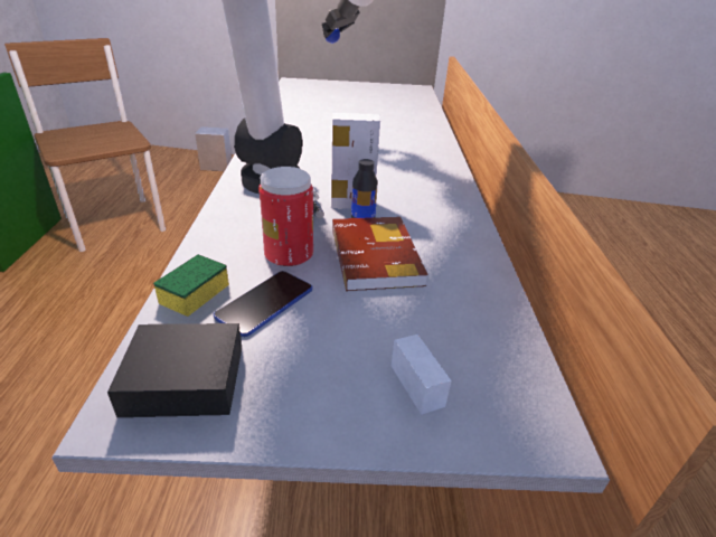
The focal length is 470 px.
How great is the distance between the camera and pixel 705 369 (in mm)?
1823

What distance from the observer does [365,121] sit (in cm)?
90.9

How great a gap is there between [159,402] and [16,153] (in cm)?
218.1

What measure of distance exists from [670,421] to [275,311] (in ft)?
1.686

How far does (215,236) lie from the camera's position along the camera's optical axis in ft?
2.945

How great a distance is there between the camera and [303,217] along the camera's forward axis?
781mm

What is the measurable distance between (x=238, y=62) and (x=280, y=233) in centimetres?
36.3

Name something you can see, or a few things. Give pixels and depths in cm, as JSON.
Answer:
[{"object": "box", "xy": [178, 370], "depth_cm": 56.1}, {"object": "sponge", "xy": [191, 284], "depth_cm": 70.6}, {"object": "phone", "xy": [263, 302], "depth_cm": 73.1}, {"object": "bottle", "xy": [365, 190], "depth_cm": 91.5}]

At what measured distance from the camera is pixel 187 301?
69.4 cm

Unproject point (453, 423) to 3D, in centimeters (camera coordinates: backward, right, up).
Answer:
(-57.4, 11.6, -18.7)

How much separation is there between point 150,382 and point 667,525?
1462mm

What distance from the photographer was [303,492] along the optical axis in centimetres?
134.4

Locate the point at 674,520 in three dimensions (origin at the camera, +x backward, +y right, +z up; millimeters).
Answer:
(-1329, 885, -706)

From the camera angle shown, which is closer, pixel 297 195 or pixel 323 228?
pixel 297 195

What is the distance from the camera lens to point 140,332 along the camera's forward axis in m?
0.610

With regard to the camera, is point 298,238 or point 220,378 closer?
point 220,378

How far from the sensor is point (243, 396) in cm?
59.2

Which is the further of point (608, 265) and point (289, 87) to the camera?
point (289, 87)
